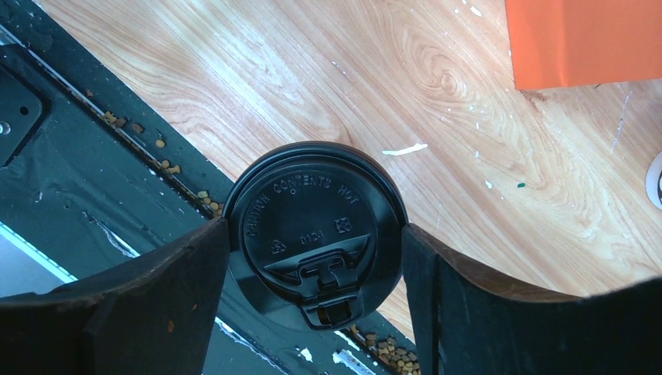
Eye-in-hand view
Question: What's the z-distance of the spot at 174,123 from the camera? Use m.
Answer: Looks like 0.252m.

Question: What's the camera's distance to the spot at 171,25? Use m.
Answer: About 0.237m from the camera.

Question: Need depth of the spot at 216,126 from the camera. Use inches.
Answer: Around 9.9in.

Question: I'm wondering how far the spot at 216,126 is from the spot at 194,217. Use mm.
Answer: My estimate is 76mm.

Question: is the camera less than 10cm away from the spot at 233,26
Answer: No

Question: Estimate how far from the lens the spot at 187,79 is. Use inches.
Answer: About 9.7in from the camera.

